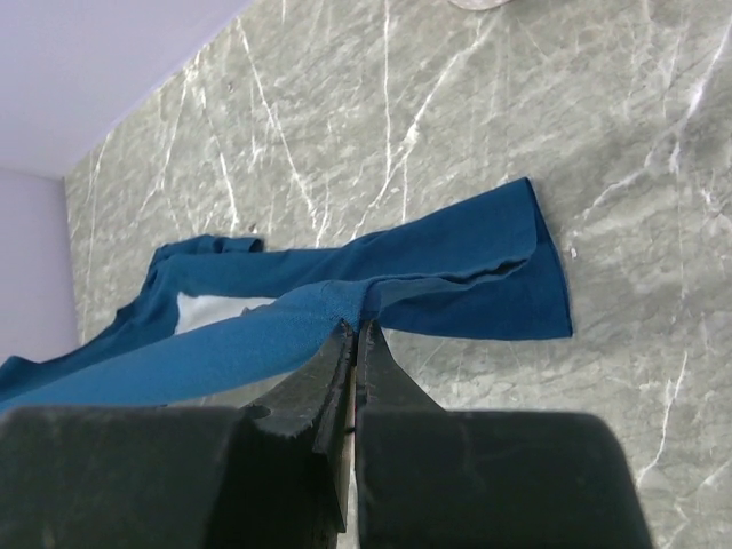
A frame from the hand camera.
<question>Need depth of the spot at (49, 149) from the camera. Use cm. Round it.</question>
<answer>Approximately 80 cm.</answer>
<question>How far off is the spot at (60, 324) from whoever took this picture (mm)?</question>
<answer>I'd say 838 mm.</answer>
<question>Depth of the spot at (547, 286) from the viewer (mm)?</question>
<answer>About 346 mm.</answer>
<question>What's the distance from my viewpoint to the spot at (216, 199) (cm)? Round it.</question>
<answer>That's 59 cm.</answer>
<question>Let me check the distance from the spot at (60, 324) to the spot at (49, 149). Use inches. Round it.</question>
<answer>About 13 in, straight-line.</answer>
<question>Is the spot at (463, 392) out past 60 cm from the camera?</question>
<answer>no</answer>
